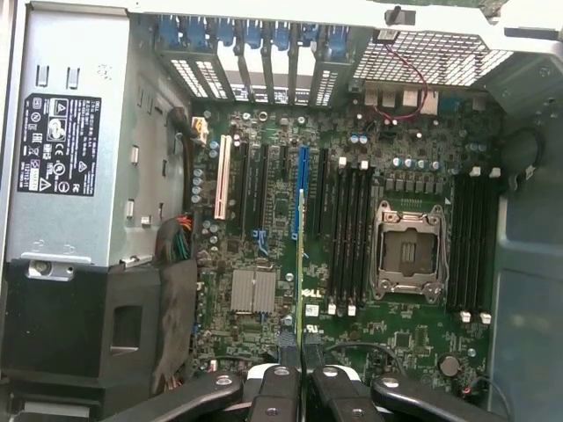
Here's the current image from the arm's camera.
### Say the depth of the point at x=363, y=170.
In this image, the depth of the point at x=363, y=170 is roughly 35.0cm.

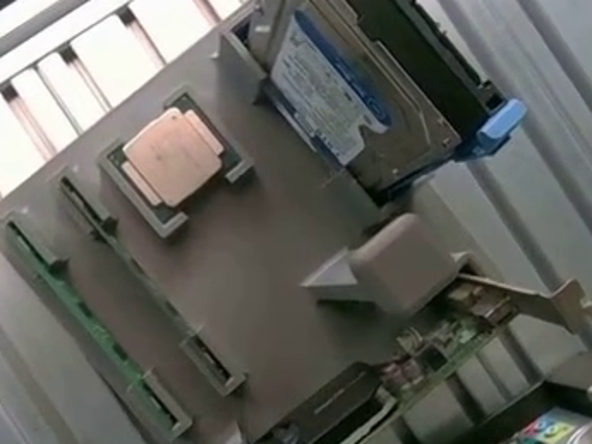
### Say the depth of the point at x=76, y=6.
In this image, the depth of the point at x=76, y=6 is roughly 38.4cm.

